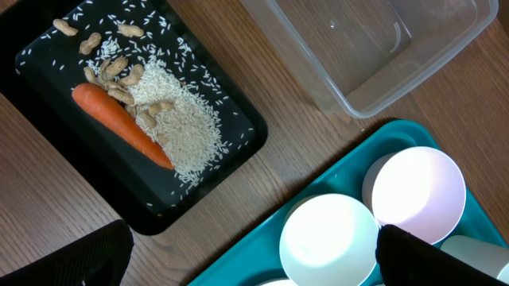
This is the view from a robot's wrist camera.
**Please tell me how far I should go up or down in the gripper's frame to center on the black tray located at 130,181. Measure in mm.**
Down: 105 millimetres.

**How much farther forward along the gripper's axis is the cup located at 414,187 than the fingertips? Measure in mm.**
203 millimetres.

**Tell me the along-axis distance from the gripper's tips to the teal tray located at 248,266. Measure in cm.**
15.6 centimetres.

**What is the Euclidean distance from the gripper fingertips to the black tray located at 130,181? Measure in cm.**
26.2 centimetres.

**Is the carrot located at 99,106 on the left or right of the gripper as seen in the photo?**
Left.

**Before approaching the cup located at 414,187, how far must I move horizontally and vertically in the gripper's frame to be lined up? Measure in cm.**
Right: 20.7 centimetres; down: 12.6 centimetres.

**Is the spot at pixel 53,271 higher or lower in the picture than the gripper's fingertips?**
Lower.

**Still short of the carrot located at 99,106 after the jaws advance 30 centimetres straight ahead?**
No.

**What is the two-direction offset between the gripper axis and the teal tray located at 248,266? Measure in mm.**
Left: 9 millimetres; down: 215 millimetres.

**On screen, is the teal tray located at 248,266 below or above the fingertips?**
Below.

